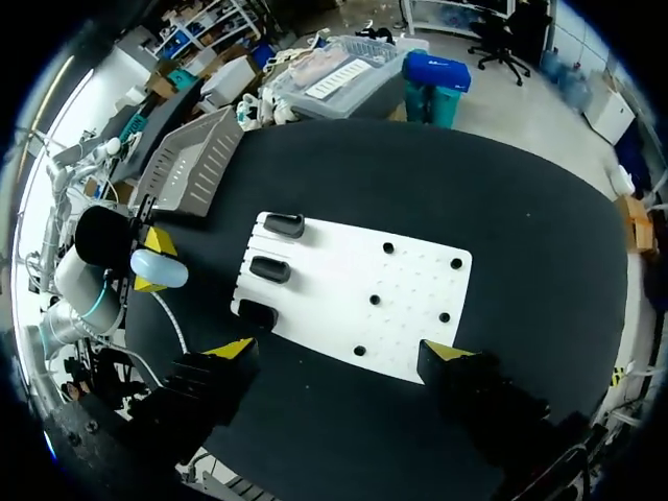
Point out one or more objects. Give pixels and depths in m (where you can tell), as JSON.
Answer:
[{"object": "grey slatted basket", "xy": [193, 161]}, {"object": "board", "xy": [314, 266], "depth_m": 0.272}, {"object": "stands", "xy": [269, 269], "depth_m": 0.254}, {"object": "case", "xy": [160, 267], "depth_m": 0.124}]

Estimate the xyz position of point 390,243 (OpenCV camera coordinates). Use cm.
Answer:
(5.8, -2.0, 24.0)

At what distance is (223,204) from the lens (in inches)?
14.25

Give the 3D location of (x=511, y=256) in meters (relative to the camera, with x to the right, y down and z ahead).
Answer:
(0.215, -0.007, 0.211)

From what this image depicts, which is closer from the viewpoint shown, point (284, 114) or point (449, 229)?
point (449, 229)

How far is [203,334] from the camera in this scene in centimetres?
31.7

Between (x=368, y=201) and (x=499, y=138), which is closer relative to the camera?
(x=368, y=201)

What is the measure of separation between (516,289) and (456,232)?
0.107 m

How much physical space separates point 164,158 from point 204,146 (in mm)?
334

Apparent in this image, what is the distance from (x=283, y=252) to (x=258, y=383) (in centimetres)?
19.6

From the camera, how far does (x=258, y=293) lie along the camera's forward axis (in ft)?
0.947

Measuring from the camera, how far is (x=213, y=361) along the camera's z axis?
0.064 metres

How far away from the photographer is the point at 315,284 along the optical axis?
267 millimetres

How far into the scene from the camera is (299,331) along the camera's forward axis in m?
0.262

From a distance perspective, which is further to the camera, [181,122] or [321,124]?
[181,122]

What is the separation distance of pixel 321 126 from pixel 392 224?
0.225 meters

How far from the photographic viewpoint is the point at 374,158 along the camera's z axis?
0.951 feet

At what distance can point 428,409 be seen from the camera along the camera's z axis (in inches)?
7.96
